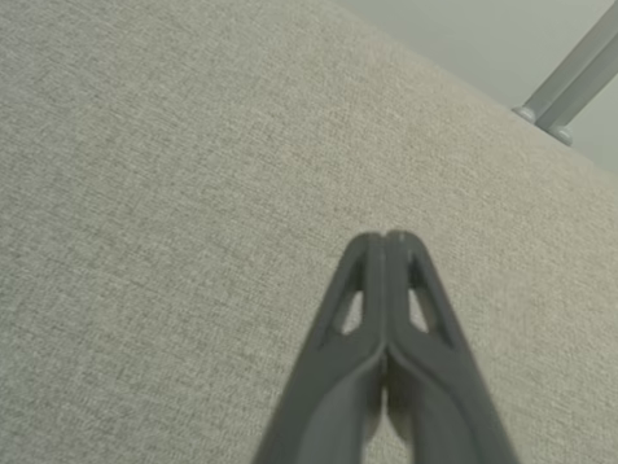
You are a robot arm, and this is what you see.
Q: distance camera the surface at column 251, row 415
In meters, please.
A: Close to 0.192 meters.
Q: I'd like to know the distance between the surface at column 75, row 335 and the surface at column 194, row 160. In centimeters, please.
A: That's roughly 8.5 centimeters.
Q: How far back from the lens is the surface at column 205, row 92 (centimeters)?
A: The surface at column 205, row 92 sits about 27.2 centimeters away.
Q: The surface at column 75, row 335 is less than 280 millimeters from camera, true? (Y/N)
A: Y
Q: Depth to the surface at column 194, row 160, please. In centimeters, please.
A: Roughly 24.4 centimeters from the viewpoint.
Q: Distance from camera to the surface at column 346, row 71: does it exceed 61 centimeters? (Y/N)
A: N
